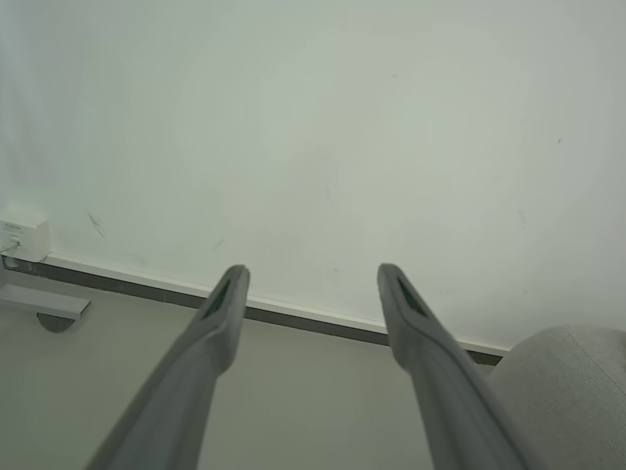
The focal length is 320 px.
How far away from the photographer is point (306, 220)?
69.3 cm

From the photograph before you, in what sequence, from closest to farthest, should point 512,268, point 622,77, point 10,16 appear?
point 10,16 < point 622,77 < point 512,268

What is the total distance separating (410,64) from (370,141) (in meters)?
0.144

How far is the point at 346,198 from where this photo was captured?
67.3cm

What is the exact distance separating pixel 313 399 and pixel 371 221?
401mm

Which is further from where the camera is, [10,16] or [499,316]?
[499,316]

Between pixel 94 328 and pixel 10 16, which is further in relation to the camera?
pixel 94 328

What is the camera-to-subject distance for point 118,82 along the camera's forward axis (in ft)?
1.840

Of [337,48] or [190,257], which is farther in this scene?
[190,257]

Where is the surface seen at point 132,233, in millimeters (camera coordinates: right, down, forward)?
(-399, -5, 693)

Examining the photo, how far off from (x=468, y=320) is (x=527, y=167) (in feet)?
1.333

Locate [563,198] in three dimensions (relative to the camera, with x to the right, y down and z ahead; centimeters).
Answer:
(53.5, -7.9, 68.5)

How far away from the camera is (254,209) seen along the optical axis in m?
0.678

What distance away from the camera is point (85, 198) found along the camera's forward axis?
0.653 meters

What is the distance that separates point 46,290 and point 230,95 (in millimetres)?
592

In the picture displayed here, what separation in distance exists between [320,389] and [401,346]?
0.679m

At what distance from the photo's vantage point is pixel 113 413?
1.715 feet

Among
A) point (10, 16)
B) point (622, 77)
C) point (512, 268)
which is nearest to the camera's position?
point (10, 16)

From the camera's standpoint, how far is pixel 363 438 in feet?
2.017

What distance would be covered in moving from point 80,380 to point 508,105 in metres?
0.937

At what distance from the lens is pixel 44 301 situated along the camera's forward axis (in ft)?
1.918

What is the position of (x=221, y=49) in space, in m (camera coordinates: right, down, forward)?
(-0.155, -0.314, 0.545)

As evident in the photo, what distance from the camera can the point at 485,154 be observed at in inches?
25.18
